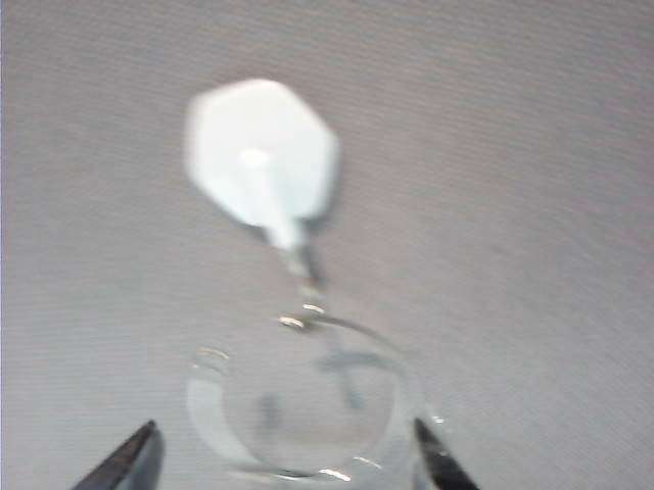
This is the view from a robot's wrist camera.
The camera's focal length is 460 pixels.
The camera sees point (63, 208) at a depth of 4 in.
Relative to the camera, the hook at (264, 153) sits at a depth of 4 in.
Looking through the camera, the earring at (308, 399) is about 5 in away.
